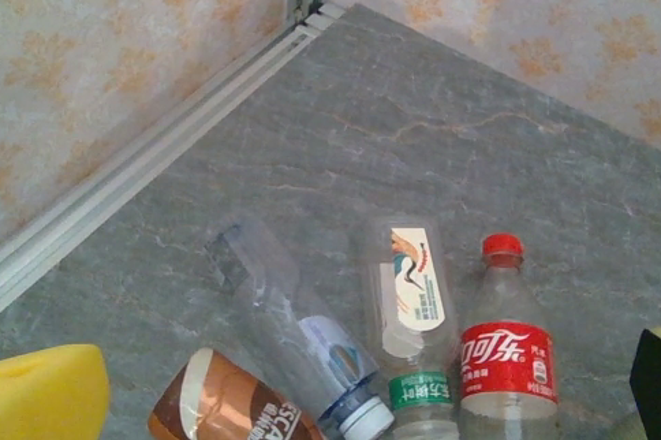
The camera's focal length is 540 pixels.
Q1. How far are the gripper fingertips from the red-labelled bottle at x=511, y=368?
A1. 281 millimetres.

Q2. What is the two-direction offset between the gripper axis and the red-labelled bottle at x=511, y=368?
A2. Right: 92 millimetres; down: 195 millimetres.

